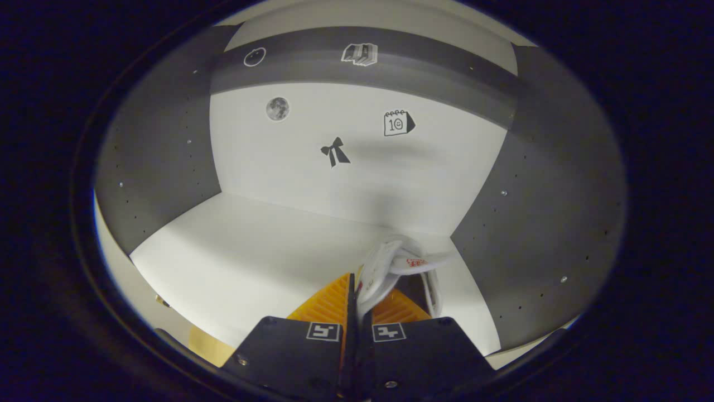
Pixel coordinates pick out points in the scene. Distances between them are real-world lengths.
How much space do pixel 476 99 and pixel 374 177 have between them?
0.200 m

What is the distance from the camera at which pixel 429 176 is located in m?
0.240

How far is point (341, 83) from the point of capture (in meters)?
0.172

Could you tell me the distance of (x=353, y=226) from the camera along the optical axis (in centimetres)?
29.5

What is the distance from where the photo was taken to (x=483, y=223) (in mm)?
215

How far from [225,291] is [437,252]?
1.000ft

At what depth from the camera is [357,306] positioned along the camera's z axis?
0.096 metres

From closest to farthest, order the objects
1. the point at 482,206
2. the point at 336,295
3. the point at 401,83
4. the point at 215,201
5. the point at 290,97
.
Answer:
the point at 336,295, the point at 401,83, the point at 290,97, the point at 482,206, the point at 215,201

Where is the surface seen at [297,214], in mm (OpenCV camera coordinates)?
(-106, 18, 296)

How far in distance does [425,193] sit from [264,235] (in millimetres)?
250

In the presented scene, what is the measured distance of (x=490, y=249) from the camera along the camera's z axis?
0.607 feet

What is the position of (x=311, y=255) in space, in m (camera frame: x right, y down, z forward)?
(-0.060, 0.072, 0.215)

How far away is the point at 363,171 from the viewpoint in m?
0.252

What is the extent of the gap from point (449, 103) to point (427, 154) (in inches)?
3.45

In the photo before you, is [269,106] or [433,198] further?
[433,198]

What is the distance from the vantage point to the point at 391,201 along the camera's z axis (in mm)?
279

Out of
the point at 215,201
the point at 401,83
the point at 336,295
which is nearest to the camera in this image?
the point at 336,295

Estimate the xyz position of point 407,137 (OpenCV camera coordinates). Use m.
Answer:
(0.064, -0.101, 0.210)

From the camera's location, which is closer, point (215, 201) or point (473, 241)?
point (473, 241)

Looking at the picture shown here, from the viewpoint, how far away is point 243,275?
0.510ft

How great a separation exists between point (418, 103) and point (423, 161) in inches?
3.54

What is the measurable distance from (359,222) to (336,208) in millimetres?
50

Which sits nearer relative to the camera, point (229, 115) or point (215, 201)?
point (229, 115)
